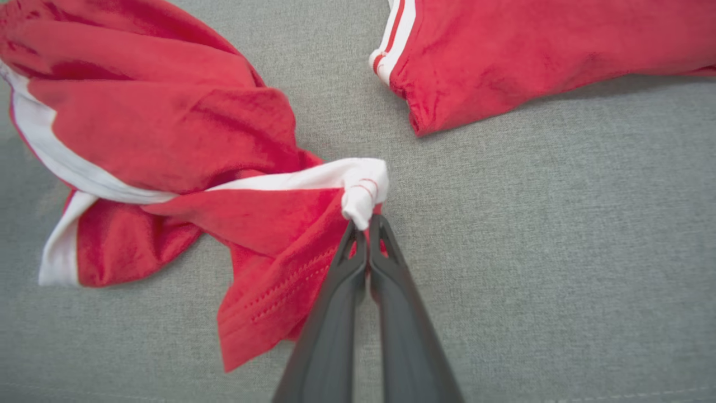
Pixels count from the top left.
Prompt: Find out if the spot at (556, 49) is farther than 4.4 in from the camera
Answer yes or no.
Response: yes

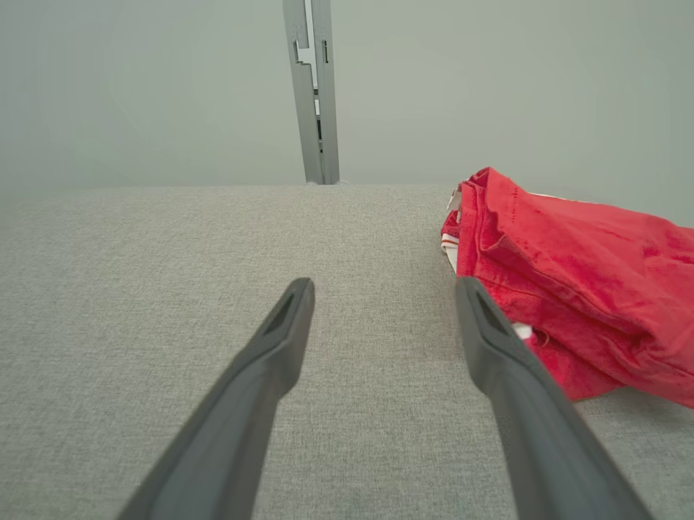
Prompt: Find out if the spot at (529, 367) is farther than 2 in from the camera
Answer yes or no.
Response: yes

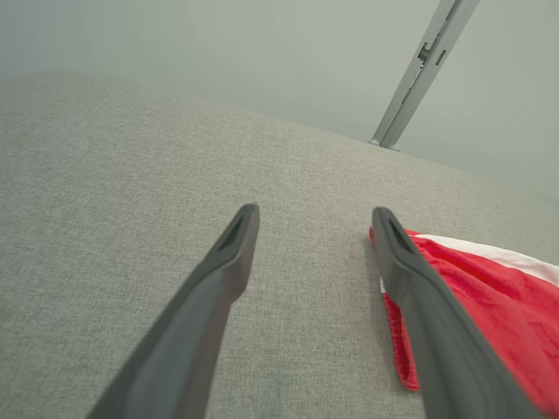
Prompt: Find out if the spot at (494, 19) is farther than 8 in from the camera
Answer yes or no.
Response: yes

